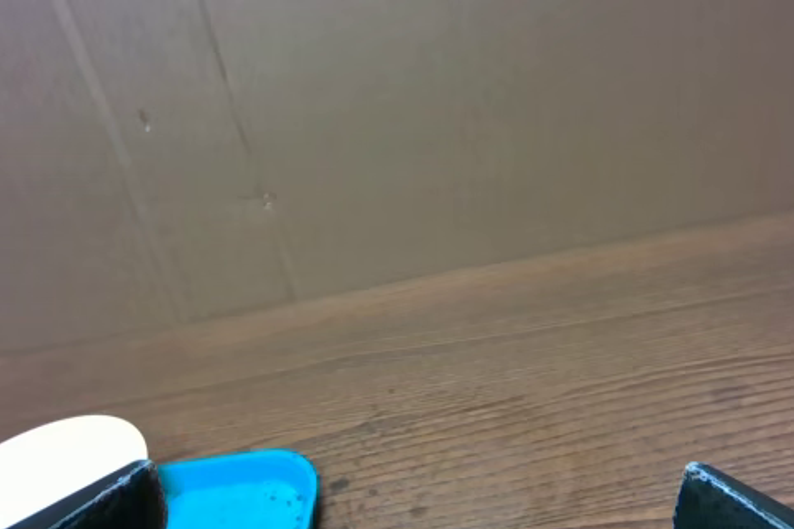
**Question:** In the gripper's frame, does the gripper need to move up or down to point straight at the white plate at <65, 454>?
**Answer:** down

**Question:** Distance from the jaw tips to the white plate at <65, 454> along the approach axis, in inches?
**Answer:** 9.7

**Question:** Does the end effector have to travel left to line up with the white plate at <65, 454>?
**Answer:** yes

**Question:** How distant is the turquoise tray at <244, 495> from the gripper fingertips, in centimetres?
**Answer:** 30.5

